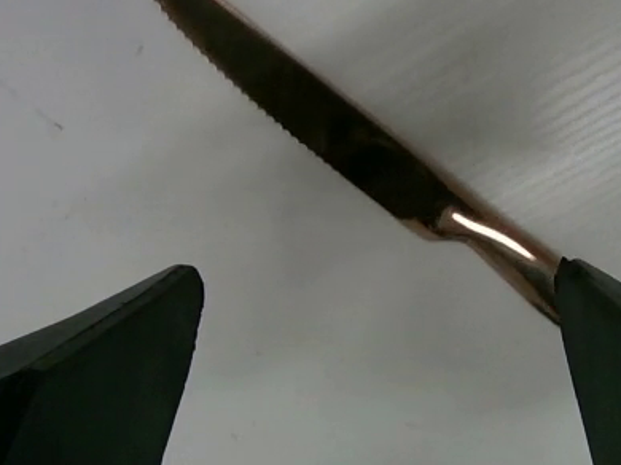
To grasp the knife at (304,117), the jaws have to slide left.
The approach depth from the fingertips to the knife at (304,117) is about 5.4 centimeters.
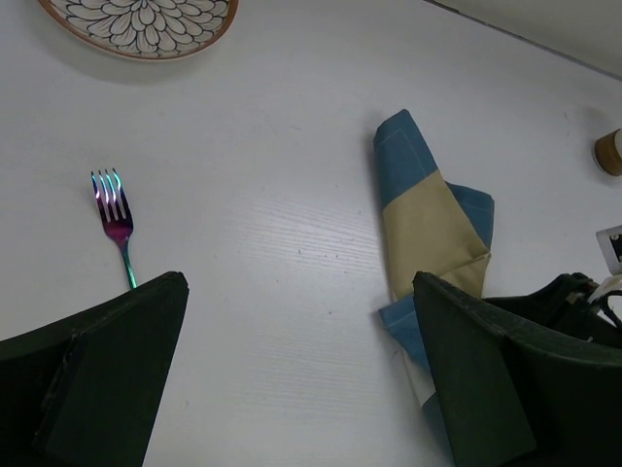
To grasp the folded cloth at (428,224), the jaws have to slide right.
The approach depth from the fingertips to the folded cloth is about 22.3 centimeters.
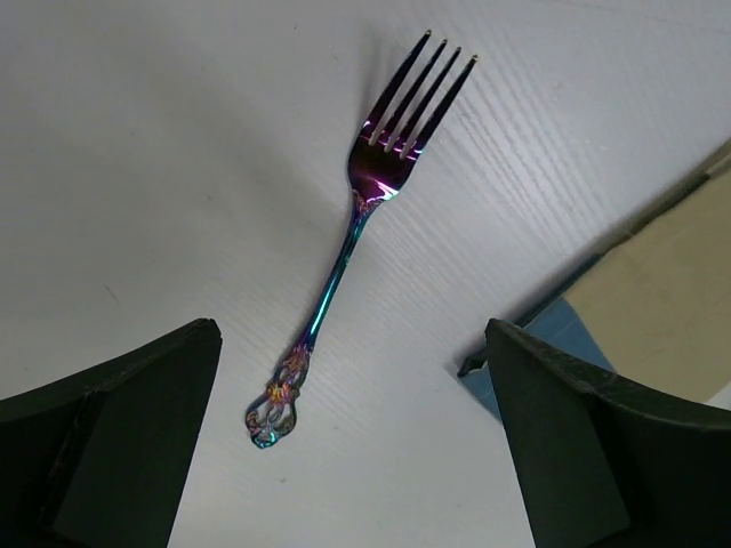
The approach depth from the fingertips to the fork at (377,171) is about 6.7 centimeters.
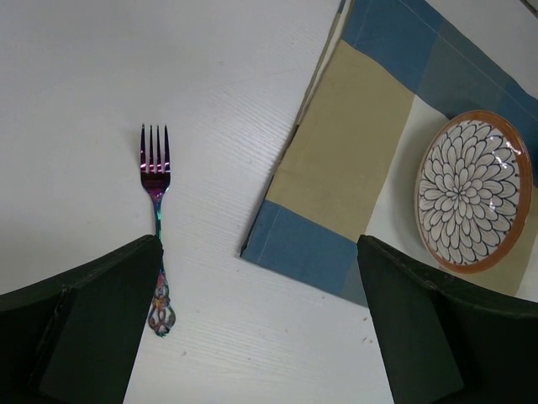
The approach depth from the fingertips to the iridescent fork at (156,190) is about 12.3 centimeters.
